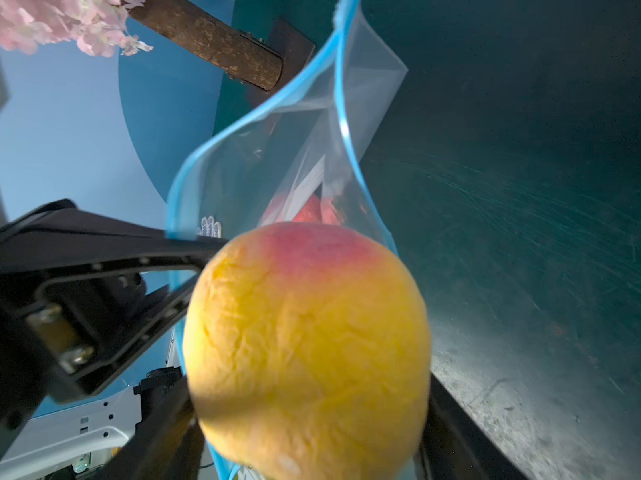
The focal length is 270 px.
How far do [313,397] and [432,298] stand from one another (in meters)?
0.217

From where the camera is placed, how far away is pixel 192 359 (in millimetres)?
71

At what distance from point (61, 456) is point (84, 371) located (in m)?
0.361

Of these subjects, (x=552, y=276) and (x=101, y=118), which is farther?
(x=101, y=118)

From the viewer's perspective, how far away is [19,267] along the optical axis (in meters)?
0.082

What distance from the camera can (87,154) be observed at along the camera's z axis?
21.18 inches

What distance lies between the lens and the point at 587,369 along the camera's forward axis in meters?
0.191

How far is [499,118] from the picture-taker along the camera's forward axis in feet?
0.740

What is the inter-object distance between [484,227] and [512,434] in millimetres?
143

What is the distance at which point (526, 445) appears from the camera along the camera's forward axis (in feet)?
0.690

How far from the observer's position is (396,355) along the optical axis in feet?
0.232

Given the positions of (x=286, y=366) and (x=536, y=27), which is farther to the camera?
(x=536, y=27)

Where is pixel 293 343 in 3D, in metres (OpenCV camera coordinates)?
(-0.007, 0.024, 0.067)

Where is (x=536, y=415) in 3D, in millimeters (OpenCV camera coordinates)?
(148, 113, 207)

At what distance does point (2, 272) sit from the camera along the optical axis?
81 mm

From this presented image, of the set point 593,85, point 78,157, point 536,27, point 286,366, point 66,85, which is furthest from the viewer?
point 78,157

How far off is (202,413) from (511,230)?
23.5cm

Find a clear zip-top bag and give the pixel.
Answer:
[287,159]
